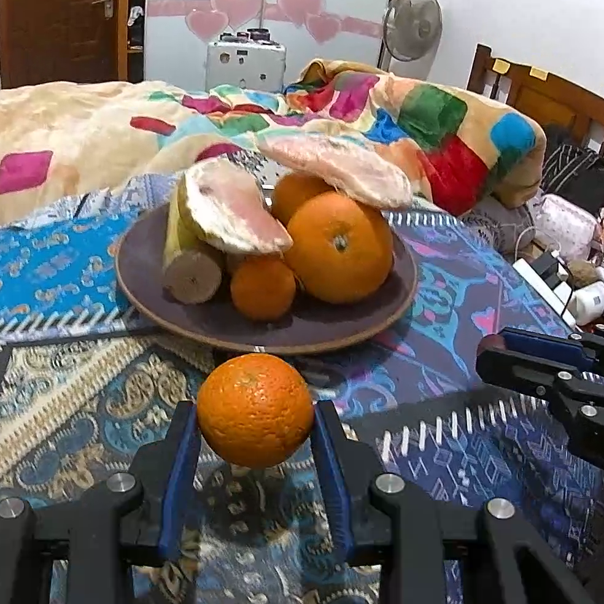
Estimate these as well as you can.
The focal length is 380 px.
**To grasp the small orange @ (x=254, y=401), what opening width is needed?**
3.4cm

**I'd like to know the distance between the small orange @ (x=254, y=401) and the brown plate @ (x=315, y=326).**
10.3cm

